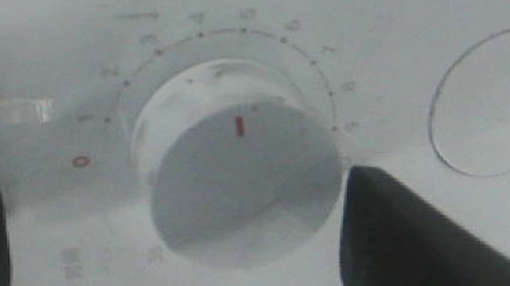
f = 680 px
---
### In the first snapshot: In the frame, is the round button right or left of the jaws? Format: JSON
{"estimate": "right"}

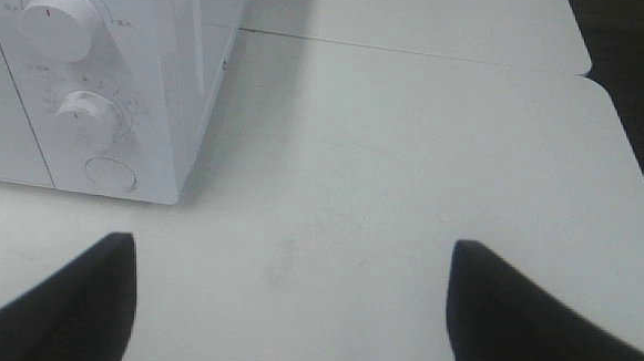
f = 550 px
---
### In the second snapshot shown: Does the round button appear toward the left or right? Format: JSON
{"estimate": "left"}

